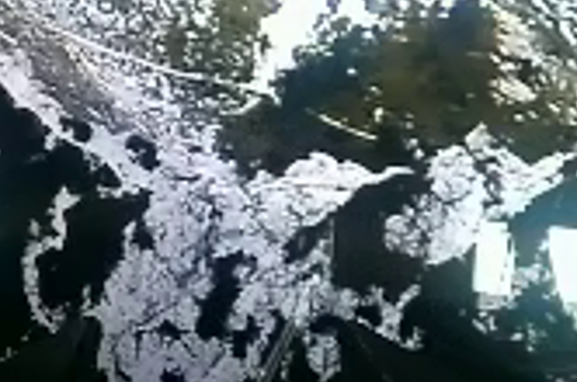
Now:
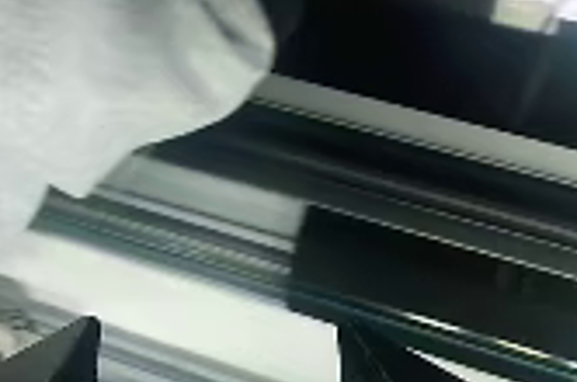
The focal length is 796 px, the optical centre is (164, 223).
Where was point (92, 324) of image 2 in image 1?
on the gripper
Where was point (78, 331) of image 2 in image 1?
on the gripper
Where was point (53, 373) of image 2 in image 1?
on the gripper
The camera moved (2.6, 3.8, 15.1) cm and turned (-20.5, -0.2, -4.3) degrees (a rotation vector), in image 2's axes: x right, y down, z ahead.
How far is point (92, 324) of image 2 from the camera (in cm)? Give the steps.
In image 1: it moves with the camera, so can't triangulate
Depth by eye: about 15.8 cm
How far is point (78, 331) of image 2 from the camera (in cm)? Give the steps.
In image 1: it moves with the camera, so can't triangulate
Depth by eye: about 15.2 cm
